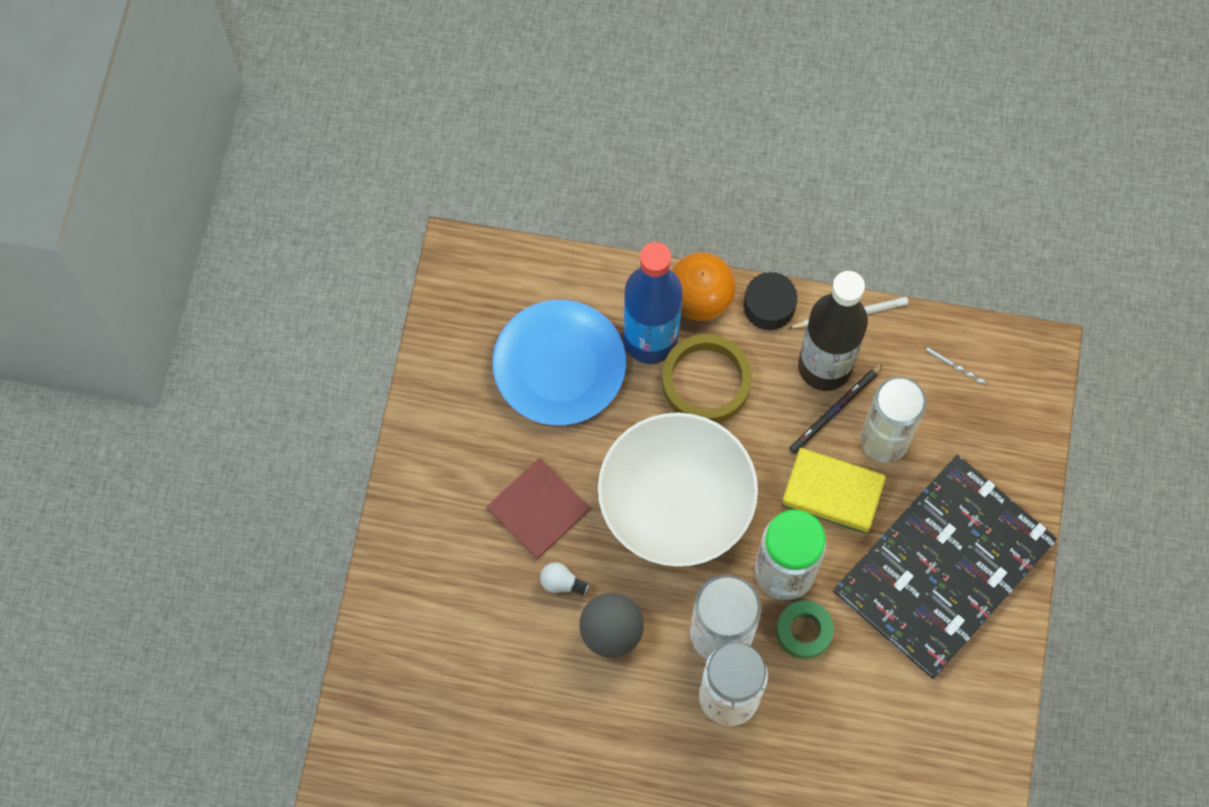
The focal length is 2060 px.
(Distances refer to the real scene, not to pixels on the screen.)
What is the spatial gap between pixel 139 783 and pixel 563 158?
1154mm

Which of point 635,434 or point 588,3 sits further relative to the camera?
point 588,3

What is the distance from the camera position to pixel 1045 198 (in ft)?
10.655

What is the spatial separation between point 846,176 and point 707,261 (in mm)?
1097

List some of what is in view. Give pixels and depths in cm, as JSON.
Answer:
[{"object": "bulb", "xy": [562, 580], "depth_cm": 214.2}, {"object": "plate", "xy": [559, 362], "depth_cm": 224.5}]

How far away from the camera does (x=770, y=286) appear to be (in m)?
2.245

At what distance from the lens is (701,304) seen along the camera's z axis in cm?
221.1

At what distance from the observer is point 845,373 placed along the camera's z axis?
2200mm

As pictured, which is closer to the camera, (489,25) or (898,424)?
(898,424)

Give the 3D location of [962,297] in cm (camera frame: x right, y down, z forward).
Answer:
(55.5, -16.5, 319.4)

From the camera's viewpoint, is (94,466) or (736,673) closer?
(736,673)

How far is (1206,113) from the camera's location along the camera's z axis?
129.74 inches

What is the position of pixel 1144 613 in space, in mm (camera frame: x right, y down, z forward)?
(794, 309, 3033)

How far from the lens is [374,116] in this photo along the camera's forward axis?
10.808ft

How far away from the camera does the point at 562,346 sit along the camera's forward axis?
225.1 centimetres

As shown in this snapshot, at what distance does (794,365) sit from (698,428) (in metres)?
0.143

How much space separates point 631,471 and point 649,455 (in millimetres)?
26

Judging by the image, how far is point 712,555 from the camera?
2126 millimetres
